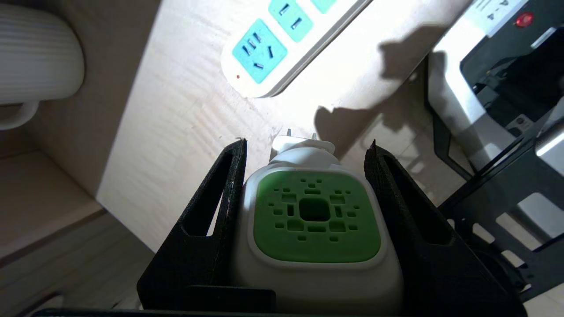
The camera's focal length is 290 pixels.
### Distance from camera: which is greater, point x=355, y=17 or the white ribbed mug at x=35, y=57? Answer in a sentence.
Seen from the camera, of point x=355, y=17 and the white ribbed mug at x=35, y=57 the further one is the white ribbed mug at x=35, y=57.

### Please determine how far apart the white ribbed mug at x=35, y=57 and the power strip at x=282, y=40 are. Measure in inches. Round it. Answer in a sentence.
A string stretched from the white ribbed mug at x=35, y=57 to the power strip at x=282, y=40 would measure 10 inches.

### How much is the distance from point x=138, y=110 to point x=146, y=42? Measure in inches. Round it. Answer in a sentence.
The straight-line distance between point x=138, y=110 and point x=146, y=42 is 3 inches.

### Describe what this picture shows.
A black gripper holds a white object with a green patterned face above a light wood-toned surface, with a white and teal power strip, a white mug and some black and white equipment around it.

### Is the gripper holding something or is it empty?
The gripper is holding something between its black fingers.

